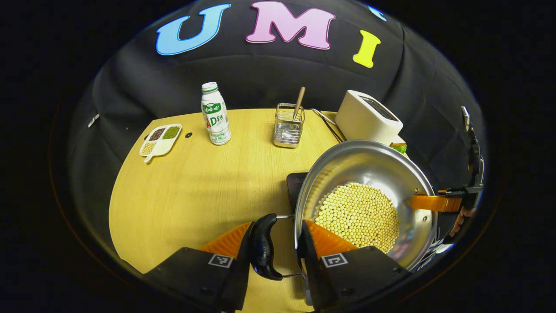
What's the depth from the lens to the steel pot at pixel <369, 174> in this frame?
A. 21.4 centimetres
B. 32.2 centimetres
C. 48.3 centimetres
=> A
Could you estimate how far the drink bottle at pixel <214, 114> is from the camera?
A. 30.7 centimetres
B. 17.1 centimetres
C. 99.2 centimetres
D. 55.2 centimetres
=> A
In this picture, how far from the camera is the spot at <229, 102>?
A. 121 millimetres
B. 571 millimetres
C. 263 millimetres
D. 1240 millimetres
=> B
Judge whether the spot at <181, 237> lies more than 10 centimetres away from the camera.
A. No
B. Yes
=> B
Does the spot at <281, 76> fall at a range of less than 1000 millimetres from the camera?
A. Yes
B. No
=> A
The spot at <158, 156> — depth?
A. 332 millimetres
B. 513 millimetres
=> A
